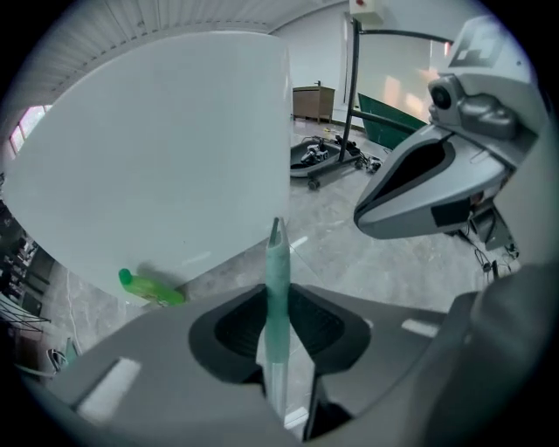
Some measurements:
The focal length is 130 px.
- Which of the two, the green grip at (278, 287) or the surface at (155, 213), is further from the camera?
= surface at (155, 213)
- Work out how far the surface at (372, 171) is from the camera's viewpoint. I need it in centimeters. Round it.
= 83
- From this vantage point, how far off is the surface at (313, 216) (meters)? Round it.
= 0.56
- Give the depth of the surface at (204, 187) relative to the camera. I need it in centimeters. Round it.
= 26
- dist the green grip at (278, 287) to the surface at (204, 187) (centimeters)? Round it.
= 26
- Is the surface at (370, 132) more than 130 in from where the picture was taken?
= nope
